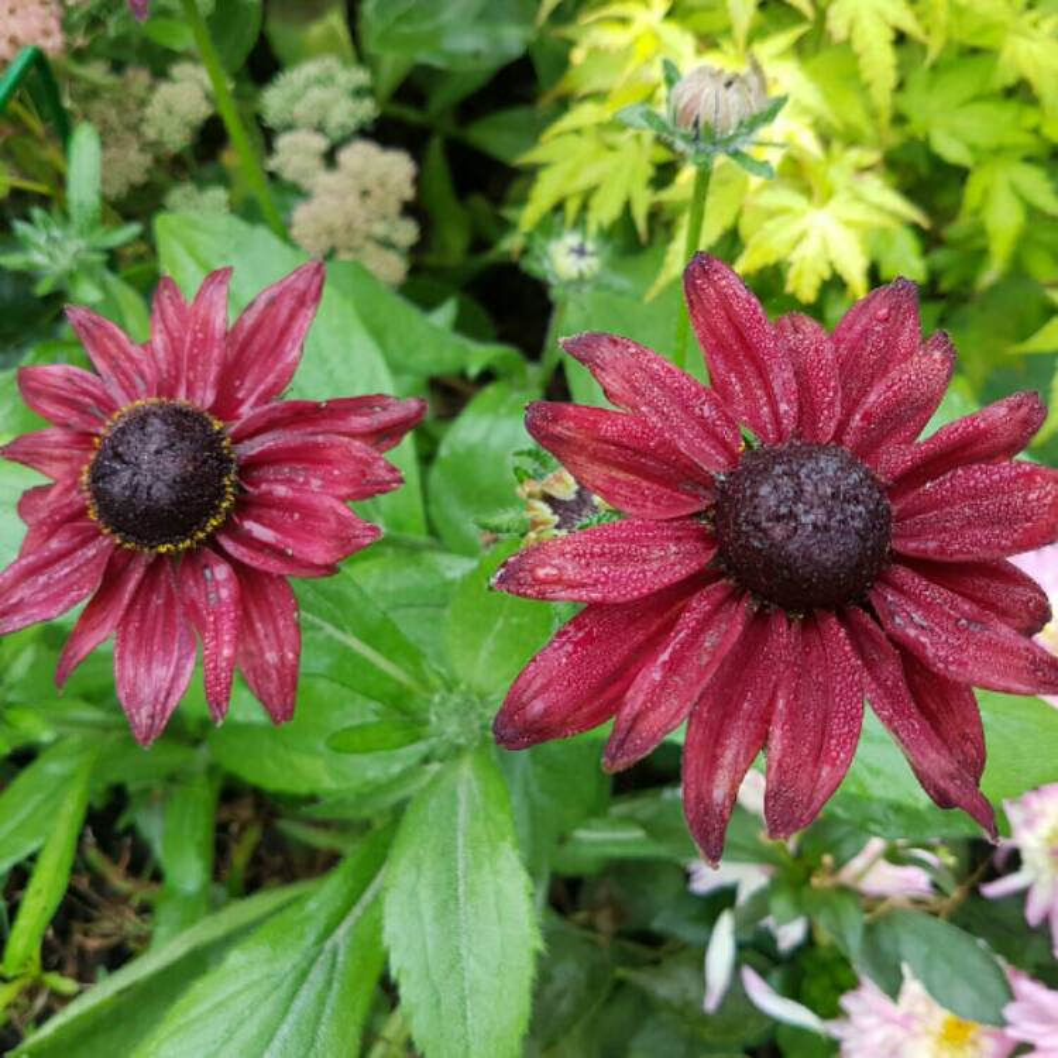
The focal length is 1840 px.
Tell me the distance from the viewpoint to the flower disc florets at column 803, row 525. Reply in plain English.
Its depth is about 195 mm.
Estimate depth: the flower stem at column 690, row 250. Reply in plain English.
Close to 261 mm.
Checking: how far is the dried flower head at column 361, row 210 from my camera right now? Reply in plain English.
The depth is 360 mm.
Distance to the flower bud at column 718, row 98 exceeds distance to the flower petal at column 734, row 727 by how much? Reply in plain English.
Roughly 43 mm farther from the camera.
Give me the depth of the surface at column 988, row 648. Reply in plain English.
197 mm, roughly.
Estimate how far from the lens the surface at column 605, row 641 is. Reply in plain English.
The depth is 200 mm.
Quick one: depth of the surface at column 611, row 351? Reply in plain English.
I'd estimate 204 mm.
